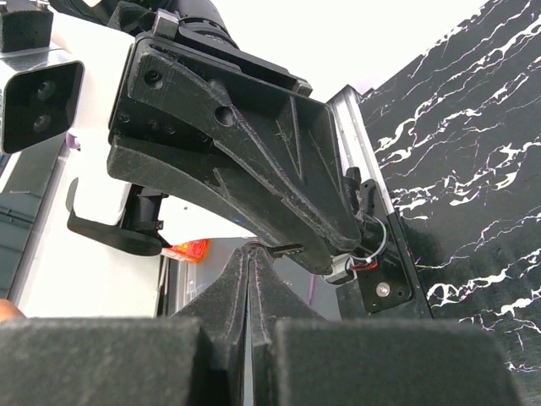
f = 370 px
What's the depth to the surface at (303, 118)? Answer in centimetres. Depth: 19.4 centimetres.
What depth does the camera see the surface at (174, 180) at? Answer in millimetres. Around 180 millimetres.
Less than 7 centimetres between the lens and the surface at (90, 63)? No
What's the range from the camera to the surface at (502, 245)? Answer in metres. Looks like 0.412 metres.
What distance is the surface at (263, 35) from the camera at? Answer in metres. I'd estimate 0.607 metres.
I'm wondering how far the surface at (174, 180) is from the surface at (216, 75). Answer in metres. About 0.054 metres, straight-line.
